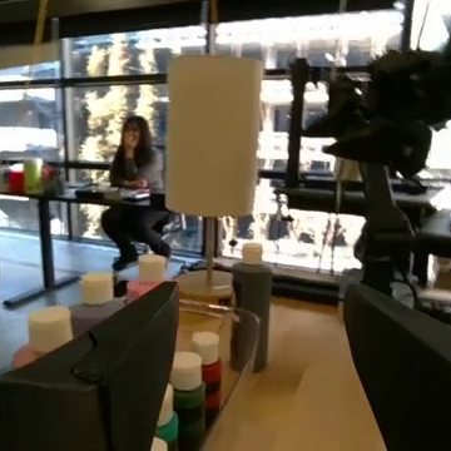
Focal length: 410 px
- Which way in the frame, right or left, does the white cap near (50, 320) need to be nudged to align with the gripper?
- Right.
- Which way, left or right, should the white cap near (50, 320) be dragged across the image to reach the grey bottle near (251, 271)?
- Right.
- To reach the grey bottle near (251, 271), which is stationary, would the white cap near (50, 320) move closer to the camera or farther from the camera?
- Farther.
